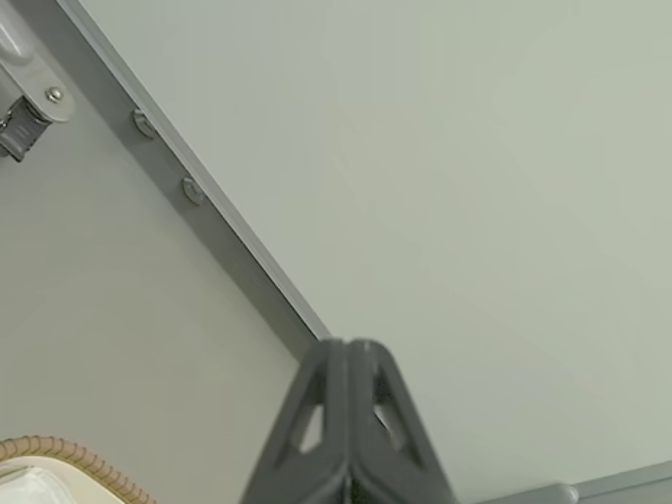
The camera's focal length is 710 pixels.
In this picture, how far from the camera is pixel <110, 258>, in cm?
~72cm
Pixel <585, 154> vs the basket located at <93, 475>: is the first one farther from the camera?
yes
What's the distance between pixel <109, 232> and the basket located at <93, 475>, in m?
~0.35m
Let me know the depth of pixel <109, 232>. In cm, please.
~73cm
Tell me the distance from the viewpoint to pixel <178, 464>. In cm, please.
~67cm
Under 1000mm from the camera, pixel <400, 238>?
yes
